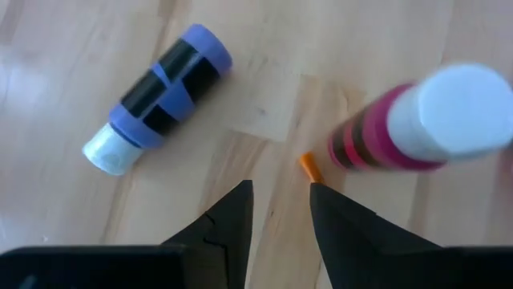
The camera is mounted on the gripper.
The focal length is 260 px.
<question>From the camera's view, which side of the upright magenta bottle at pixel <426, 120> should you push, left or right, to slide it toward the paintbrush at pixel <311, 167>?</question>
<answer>right</answer>
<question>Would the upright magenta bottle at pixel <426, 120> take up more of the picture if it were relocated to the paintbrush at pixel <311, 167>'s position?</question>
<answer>no</answer>
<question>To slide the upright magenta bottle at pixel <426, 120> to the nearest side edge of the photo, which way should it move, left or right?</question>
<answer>right</answer>
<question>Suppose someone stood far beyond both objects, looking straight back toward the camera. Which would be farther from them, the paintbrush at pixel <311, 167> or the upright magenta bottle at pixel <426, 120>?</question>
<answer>the upright magenta bottle</answer>
